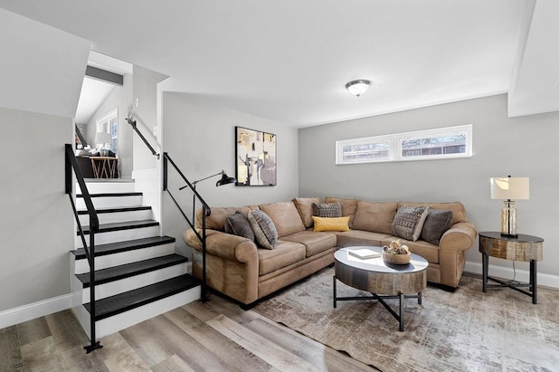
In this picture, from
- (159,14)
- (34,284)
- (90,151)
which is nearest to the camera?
(159,14)

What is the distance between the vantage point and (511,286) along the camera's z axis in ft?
9.74

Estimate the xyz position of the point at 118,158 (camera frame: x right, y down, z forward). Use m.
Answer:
(-3.49, -0.59, 5.65)

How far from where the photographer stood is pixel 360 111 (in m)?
4.46

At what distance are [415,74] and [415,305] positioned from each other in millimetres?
2455

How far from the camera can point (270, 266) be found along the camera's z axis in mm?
2790

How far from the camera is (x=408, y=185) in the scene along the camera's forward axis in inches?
170

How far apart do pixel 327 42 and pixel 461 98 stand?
264 cm

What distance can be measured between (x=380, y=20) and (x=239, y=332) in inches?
106

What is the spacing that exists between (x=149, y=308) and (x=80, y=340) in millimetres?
526

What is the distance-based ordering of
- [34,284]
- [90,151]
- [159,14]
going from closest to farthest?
[159,14]
[34,284]
[90,151]

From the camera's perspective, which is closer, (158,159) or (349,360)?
(349,360)

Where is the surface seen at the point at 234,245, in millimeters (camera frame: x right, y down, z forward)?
(-442, 588, 2568)

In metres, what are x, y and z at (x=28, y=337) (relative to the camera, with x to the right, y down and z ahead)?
(-2.05, 1.23, 2.10)

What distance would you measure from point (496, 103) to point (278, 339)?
13.3 ft

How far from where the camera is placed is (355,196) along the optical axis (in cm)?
490

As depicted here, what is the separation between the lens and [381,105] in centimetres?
408

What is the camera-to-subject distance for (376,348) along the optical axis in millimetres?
1990

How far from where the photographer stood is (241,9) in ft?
5.85

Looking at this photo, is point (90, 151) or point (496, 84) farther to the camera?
point (90, 151)

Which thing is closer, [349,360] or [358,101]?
[349,360]

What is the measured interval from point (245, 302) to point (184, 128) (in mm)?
2399

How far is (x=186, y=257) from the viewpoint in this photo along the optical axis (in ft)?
10.7
